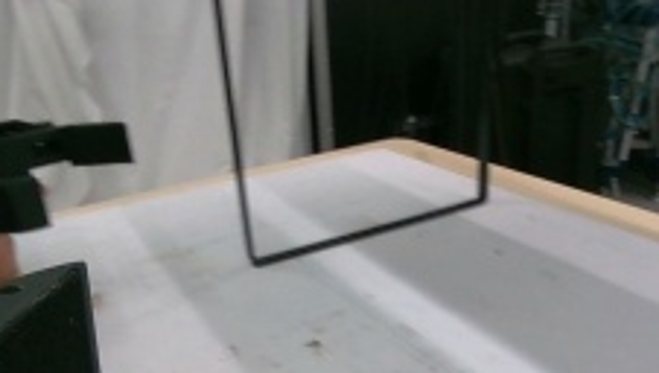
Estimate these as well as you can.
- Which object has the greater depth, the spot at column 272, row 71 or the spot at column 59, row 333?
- The spot at column 272, row 71
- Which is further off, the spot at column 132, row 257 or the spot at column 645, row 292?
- The spot at column 132, row 257
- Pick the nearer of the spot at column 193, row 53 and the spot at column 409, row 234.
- The spot at column 409, row 234
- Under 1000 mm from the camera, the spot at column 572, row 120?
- No
